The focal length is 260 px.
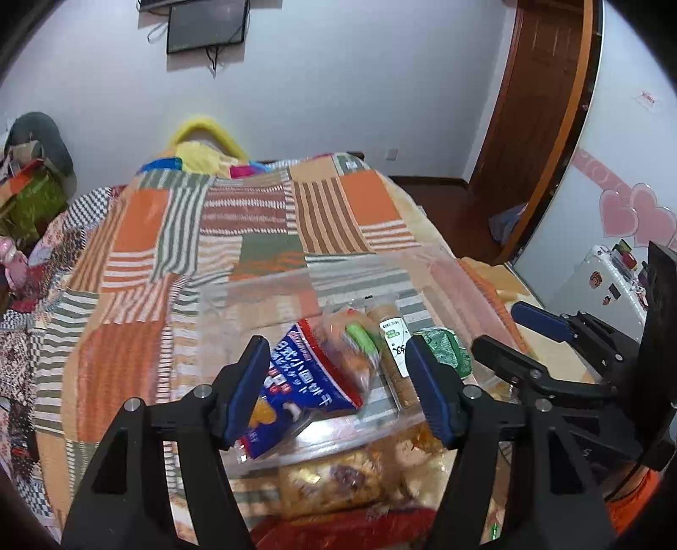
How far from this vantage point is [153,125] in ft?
3.139

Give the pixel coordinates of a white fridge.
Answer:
[609,279]

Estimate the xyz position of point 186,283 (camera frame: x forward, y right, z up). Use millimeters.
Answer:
(351, -235, -15)

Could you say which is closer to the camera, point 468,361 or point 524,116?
point 468,361

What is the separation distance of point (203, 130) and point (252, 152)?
1.105 ft

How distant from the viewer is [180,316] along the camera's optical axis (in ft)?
0.902

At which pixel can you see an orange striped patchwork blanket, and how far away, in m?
(237, 236), 0.466 m

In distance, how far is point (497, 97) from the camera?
145.8 centimetres

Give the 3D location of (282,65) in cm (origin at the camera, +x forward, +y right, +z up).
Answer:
(103.2, -30.4, 110.7)

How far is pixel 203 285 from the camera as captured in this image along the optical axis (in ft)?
1.114

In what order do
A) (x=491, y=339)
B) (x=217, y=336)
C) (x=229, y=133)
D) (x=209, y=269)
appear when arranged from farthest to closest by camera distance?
(x=229, y=133) > (x=209, y=269) > (x=217, y=336) > (x=491, y=339)

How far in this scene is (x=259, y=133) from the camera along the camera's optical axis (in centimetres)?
128.4

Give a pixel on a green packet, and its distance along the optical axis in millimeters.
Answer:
[444, 349], 220 millimeters

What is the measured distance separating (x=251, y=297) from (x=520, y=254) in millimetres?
1386

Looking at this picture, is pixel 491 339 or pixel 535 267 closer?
pixel 491 339

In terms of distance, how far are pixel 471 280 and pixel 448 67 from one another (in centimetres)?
184.5

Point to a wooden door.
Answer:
(537, 93)

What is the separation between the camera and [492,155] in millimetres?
1717

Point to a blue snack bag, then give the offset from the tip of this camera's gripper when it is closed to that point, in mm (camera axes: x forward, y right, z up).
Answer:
(304, 372), offset (62, -27, -42)

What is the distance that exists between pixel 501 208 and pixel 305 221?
1.903m

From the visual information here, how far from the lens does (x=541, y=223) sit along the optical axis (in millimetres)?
991

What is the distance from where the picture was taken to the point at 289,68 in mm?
1056

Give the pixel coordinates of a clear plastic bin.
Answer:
[271, 283]
